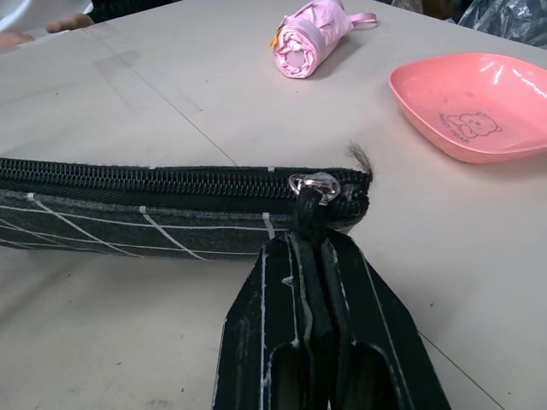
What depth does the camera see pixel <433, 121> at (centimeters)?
29.1 centimeters
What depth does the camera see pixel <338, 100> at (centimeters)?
34.0 centimeters
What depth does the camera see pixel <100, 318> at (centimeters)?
19.6 centimeters
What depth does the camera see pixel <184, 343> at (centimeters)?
18.3 centimeters
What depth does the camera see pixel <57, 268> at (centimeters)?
22.1 centimeters
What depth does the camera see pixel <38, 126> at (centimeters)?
33.8 centimeters
